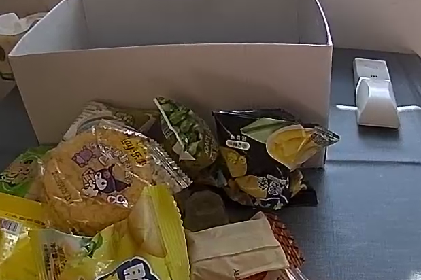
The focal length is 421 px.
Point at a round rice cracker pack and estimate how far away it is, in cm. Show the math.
Pixel: (97, 180)
Edge pixels: (44, 203), (159, 145)
Apparent size = sqrt((159 - 44)**2 + (203 - 145)**2) = 129 px
Physical size ~ 9.1 cm
Depth = focal length * physical size / apparent size = 421 * 9.1 / 129 = 29.7 cm
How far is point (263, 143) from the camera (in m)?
0.297
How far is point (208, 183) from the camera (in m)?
0.320
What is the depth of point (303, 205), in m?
0.339
